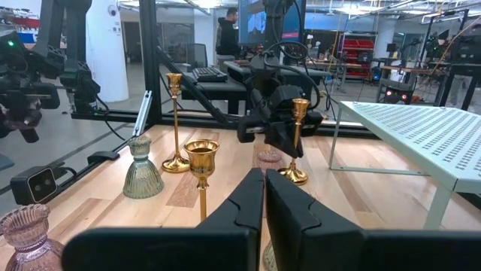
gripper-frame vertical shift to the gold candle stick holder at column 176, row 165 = 17.6 cm down
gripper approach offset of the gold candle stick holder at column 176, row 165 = 35.9 cm
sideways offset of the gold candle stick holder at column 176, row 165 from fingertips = 14.8 cm to the left
